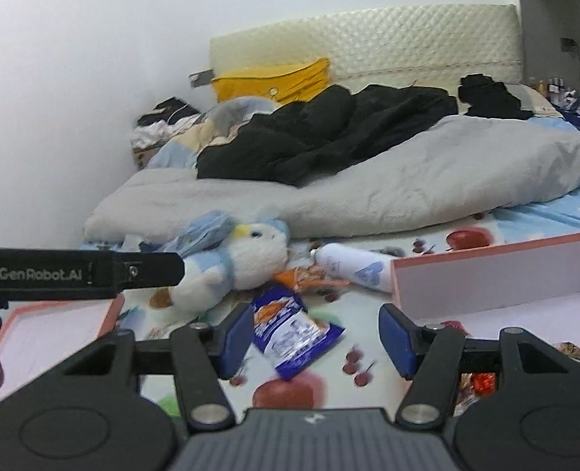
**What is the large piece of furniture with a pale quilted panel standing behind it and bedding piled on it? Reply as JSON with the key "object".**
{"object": "bed"}

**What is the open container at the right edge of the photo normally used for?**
Holding or storing things

**Could you figure out which of the spot at (x=70, y=318) and point (x=60, y=71) is farther away?**
Point (x=60, y=71).

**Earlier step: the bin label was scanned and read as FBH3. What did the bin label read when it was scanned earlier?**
FBH3

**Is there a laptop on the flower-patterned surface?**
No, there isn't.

**Is point (x=76, y=131) in excess of 3 ft from the lens? True or false?**
True.

**Say the depth of point (x=249, y=35).**
6 ft.

